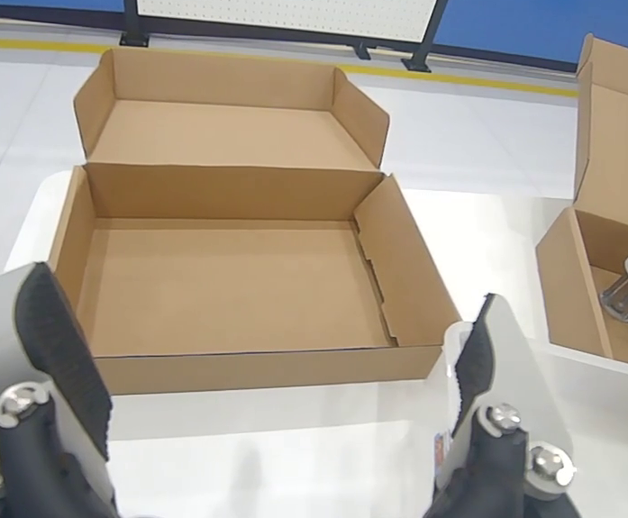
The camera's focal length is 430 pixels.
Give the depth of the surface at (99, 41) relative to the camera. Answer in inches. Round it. 73
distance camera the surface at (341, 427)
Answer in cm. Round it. 35
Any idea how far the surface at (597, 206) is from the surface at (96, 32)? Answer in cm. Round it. 215
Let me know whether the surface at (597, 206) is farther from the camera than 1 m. no
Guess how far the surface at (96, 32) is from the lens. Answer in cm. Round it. 190
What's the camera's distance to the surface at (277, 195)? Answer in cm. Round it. 48
